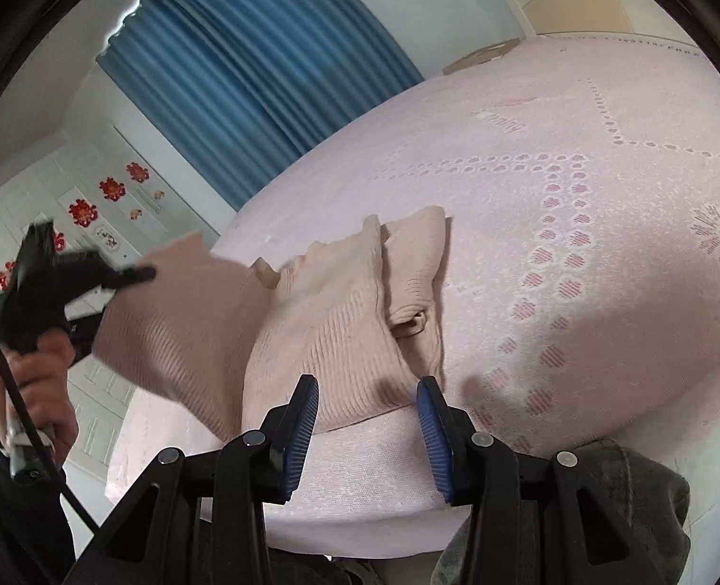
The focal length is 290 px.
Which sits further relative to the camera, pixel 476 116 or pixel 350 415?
pixel 476 116

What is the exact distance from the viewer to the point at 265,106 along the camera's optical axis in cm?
184.0

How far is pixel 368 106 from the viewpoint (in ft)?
6.209

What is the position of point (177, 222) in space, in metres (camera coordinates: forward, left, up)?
(2.216, 1.626, 0.648)

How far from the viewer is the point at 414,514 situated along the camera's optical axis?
0.121m

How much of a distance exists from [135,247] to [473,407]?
7.812ft

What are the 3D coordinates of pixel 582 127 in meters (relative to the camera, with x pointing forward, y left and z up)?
(0.267, -0.301, 0.235)

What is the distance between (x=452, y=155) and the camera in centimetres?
41.1

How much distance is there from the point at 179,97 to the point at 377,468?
109.40 inches

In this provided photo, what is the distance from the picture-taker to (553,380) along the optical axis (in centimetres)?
13.6

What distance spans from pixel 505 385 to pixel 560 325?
53 millimetres

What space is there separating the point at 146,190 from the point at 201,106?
0.873 meters

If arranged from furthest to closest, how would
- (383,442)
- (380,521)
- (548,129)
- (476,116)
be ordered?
1. (476,116)
2. (548,129)
3. (383,442)
4. (380,521)

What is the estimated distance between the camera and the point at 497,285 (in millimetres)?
207

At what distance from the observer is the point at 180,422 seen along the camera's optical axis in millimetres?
383

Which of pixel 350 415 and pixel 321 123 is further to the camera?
pixel 321 123

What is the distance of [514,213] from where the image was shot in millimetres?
246

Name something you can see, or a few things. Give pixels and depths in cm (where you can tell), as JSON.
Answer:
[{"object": "pink bedspread", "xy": [598, 199], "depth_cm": 18.9}, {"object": "beige sweater", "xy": [332, 328]}]
